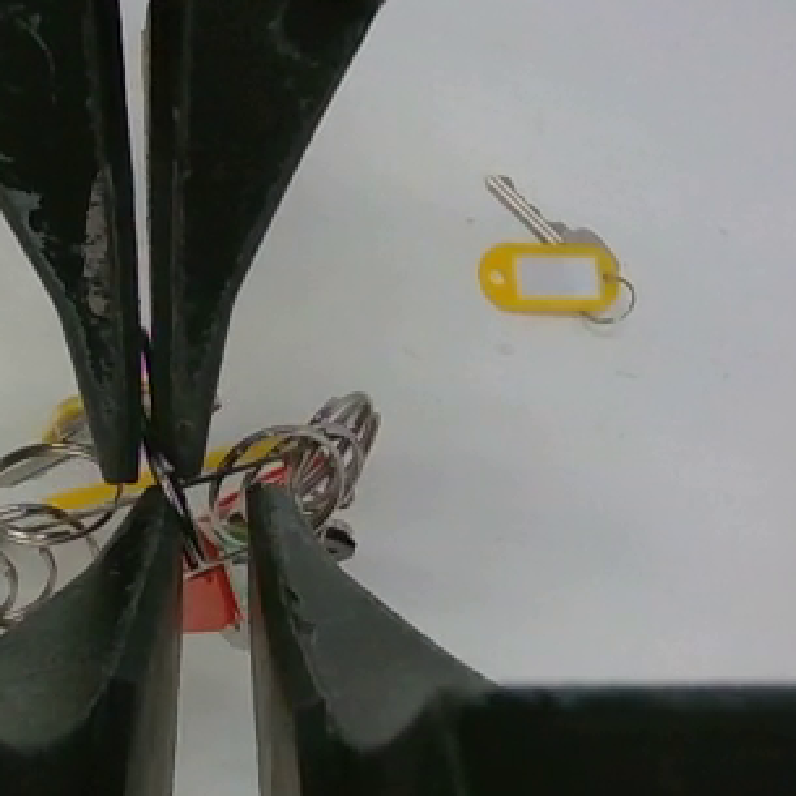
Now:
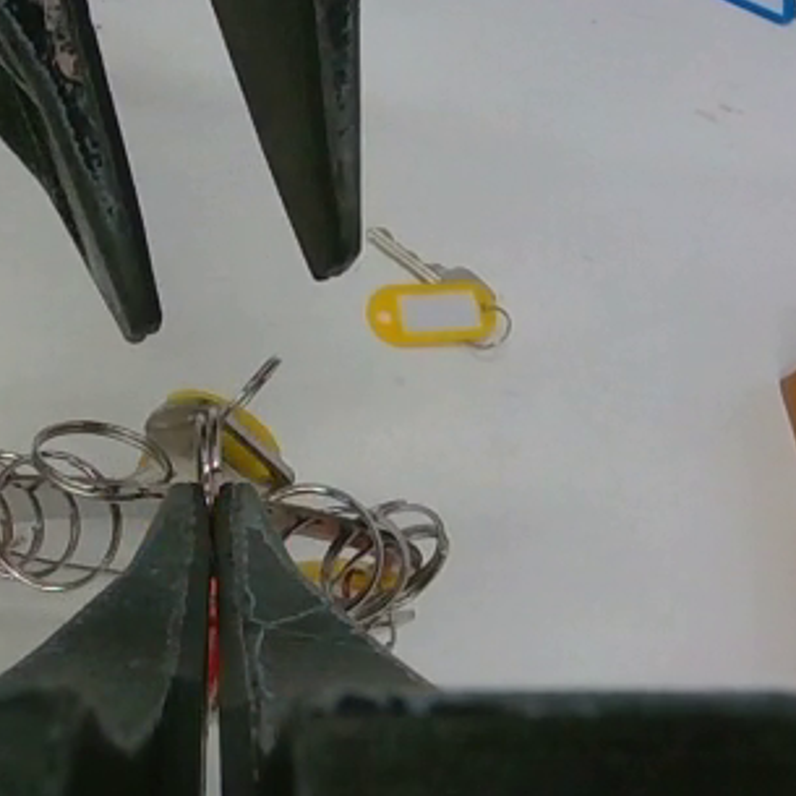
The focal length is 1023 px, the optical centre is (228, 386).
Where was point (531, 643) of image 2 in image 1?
[614, 649]
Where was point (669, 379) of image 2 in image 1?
[795, 375]
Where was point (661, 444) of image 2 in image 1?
[778, 446]
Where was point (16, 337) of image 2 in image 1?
hidden
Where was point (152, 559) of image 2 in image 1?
on the gripper
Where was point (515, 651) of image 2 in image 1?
[597, 655]
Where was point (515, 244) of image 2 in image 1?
[646, 207]
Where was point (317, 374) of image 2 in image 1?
[417, 334]
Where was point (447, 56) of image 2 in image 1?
out of view
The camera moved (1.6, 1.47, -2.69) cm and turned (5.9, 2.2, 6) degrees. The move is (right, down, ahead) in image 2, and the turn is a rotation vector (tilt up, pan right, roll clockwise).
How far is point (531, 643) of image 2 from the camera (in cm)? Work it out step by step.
Match in image 1: (614, 649)
Lens distortion: small
Corrected for the turn = (614, 649) rotated by (-5.9, -2.2, -6) degrees = (612, 719)
Parallax in x = 612 - 531 = 81 px
Pixels from centre = 612 - 228 = 384 px
Depth = (focal length × move right - pixels from centre × move ahead) / parallax = (1023 × 1.6 - 384 × (-2.69)) / 81 = (1636.8 - (-1032.96)) / 81 = 2669.76 / 81 = 33.0 cm
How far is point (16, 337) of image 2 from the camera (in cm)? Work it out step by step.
Match in image 1: hidden, so can't triangulate
Depth ≈ 31.3 cm
